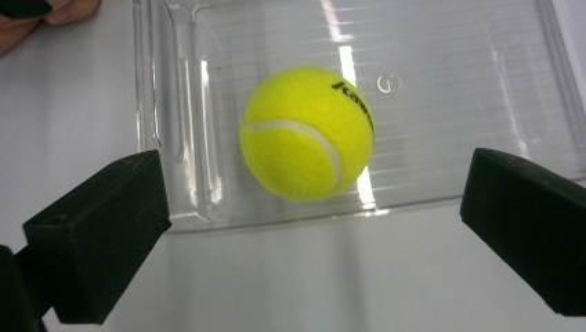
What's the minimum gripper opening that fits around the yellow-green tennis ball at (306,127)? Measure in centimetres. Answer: 5.8 centimetres
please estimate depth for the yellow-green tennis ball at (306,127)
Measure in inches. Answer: 4.8 inches
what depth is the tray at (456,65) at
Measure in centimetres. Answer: 20.2 centimetres
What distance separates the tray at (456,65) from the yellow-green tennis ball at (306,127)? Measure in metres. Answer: 0.143 metres
